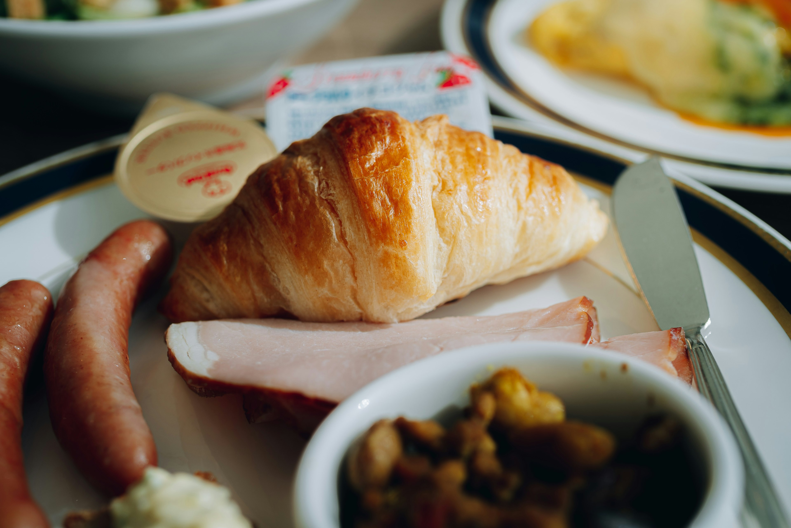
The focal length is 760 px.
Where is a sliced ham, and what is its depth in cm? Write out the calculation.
Location: (371, 352)
Edges: (177, 368), (679, 328)
Apparent span = sqrt((679 - 177)**2 + (368 - 328)**2) = 504 px
Actual span ~ 10.7 cm
Depth = focal length * actual span / apparent span = 760 * 10.7 / 504 = 16.1 cm
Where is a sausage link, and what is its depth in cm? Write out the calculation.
Location: (103, 358)
Edges: (92, 481), (120, 227)
Apparent span = sqrt((120 - 92)**2 + (481 - 227)**2) = 256 px
Actual span ~ 5.3 cm
Depth = focal length * actual span / apparent span = 760 * 5.3 / 256 = 15.7 cm
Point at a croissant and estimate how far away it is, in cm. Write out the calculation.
Location: (381, 225)
Edges: (179, 260), (580, 191)
Apparent span = sqrt((580 - 179)**2 + (260 - 191)**2) = 407 px
Actual span ~ 9.6 cm
Depth = focal length * actual span / apparent span = 760 * 9.6 / 407 = 17.9 cm
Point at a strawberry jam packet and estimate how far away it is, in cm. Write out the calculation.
Location: (377, 91)
Edges: (267, 100), (482, 85)
Apparent span = sqrt((482 - 267)**2 + (100 - 85)**2) = 216 px
Actual span ~ 6.8 cm
Depth = focal length * actual span / apparent span = 760 * 6.8 / 216 = 23.9 cm
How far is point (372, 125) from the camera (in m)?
0.178
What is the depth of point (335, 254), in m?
0.174
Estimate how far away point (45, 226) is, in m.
0.205
